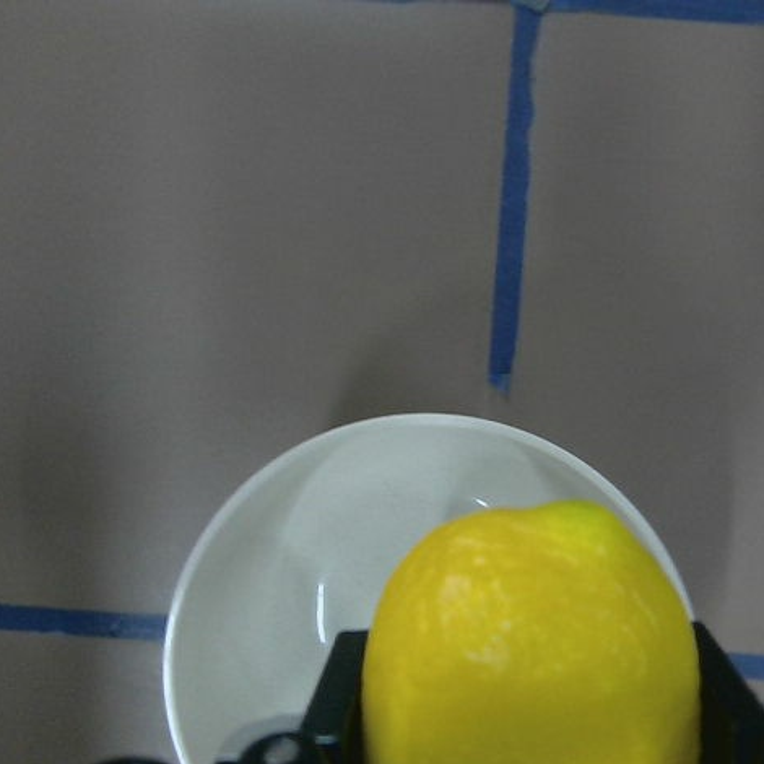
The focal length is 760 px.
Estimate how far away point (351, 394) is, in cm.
28.1
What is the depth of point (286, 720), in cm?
26.3
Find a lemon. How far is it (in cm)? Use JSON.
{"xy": [532, 651], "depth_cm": 12.0}
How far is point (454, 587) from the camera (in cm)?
13.0
